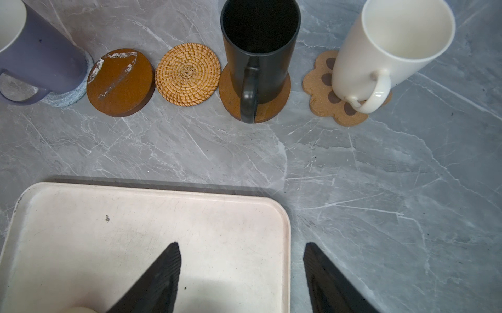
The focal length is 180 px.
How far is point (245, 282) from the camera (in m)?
0.222
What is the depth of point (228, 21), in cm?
18.9
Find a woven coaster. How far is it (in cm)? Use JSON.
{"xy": [72, 94], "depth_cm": 28.6}
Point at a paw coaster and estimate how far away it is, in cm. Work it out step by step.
Location: (317, 81)
Edges: (315, 61), (345, 126)
Size in pixels = √((345 − 315)² + (126 − 61)²) = 72 px
Real size ≈ 10.6 cm
Distance = focal length × real size ÷ size in pixels = 180 × 10.6 ÷ 72 = 26.5 cm
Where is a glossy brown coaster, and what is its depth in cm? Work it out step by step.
Location: (120, 82)
Edges: (102, 112), (141, 52)
Size in pixels = √((141 − 102)² + (112 − 52)²) = 72 px
Real size ≈ 10.9 cm
Distance = focal length × real size ÷ size in pixels = 180 × 10.9 ÷ 72 = 27.2 cm
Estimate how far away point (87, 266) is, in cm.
23.7
